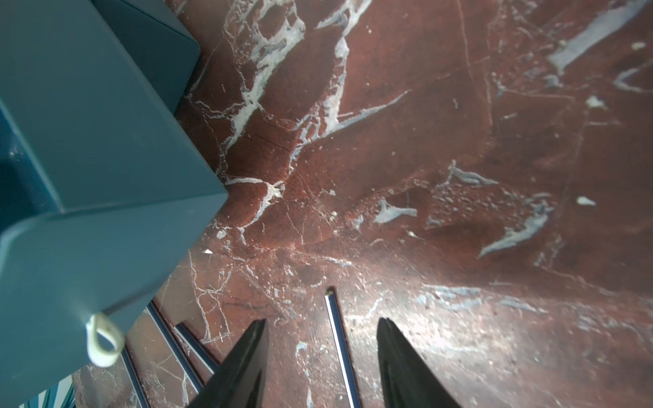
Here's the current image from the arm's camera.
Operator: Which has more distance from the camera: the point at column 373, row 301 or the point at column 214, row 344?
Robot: The point at column 214, row 344
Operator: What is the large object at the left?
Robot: It is a blue-teal box-like drawer with a small white handle.
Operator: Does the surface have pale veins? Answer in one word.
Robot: Yes
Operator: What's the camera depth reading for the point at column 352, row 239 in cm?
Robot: Approximately 15.6 centimeters
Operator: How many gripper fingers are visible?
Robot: Two gripper fingers are visible.
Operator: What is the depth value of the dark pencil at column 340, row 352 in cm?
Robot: Approximately 16.3 centimeters
